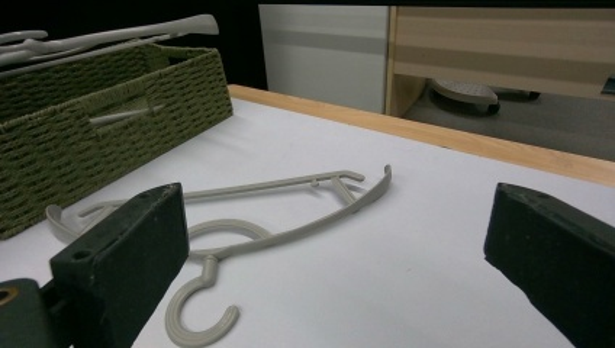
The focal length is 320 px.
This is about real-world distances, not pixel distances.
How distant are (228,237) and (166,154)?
0.748 ft

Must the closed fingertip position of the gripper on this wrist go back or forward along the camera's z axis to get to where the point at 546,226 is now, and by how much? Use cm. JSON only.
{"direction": "back", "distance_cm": 4.1}

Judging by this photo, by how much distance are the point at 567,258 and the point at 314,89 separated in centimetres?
178.1

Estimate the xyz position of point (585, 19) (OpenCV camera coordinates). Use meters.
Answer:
(0.918, -0.509, 1.036)

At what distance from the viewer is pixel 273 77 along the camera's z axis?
1888 millimetres

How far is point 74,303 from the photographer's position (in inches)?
2.22

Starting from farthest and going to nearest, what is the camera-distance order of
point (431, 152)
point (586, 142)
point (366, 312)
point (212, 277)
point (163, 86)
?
point (586, 142)
point (163, 86)
point (431, 152)
point (212, 277)
point (366, 312)

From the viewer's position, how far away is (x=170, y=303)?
0.887 ft

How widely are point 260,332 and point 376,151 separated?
0.287m

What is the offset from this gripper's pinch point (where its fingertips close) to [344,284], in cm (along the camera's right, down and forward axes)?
(2.4, 9.1, 16.3)

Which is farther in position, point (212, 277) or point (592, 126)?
point (592, 126)

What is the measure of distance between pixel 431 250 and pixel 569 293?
243mm

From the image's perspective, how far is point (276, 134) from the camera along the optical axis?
0.513 metres

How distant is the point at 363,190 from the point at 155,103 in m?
0.326

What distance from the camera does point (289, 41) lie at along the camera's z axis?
1.694 metres

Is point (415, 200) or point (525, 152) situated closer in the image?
point (415, 200)

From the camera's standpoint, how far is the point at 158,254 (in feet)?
0.247

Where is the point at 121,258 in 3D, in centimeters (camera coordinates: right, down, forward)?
(-3.7, 1.7, 6.2)

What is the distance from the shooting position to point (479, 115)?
5.633ft

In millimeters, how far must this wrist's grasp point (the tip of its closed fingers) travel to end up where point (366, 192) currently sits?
274

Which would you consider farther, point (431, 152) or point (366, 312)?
point (431, 152)

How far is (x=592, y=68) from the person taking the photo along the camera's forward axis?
1.092m

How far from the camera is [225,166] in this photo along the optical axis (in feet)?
1.467

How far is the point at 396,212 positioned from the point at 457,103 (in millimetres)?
1754

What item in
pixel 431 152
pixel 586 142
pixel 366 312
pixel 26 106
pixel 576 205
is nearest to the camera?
pixel 366 312

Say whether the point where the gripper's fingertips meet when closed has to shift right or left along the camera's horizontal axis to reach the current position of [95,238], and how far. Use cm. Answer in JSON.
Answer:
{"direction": "left", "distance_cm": 5.0}

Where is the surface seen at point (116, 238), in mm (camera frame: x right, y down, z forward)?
(-38, 13, 62)
